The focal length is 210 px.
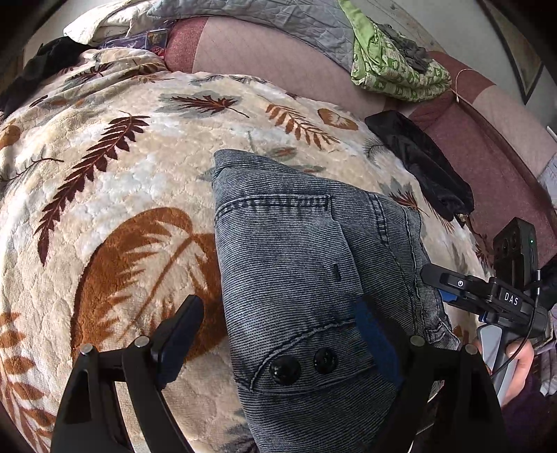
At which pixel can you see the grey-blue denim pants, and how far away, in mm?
(299,279), 113 mm

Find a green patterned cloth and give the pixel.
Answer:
(393, 69)

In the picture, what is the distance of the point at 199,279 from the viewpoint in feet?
0.447

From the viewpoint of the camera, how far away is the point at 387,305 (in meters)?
0.114

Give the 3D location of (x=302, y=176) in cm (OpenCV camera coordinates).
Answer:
(1.8, -4.6, 15.0)

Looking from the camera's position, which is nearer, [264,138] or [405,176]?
[264,138]

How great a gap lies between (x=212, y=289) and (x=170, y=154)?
0.153m

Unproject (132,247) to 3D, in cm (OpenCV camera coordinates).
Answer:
(-10.4, 0.5, 12.7)

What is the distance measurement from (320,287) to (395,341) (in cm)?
5.2

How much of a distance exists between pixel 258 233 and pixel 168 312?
75 mm

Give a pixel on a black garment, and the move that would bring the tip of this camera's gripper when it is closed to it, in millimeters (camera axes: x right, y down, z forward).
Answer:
(421, 164), offset (363, -226, 297)

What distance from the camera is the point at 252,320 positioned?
0.094 meters

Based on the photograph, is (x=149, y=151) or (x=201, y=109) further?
(x=201, y=109)

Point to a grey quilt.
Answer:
(272, 21)

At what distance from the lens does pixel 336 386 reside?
8.6 cm

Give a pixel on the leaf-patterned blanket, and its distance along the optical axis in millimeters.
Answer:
[115, 181], 150 millimeters

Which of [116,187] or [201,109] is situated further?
[201,109]

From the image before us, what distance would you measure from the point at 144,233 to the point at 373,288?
16.3 centimetres

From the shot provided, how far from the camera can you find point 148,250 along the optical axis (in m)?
0.132

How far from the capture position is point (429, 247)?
284mm

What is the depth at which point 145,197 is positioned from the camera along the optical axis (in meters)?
0.155

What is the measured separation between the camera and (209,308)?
5.01 inches
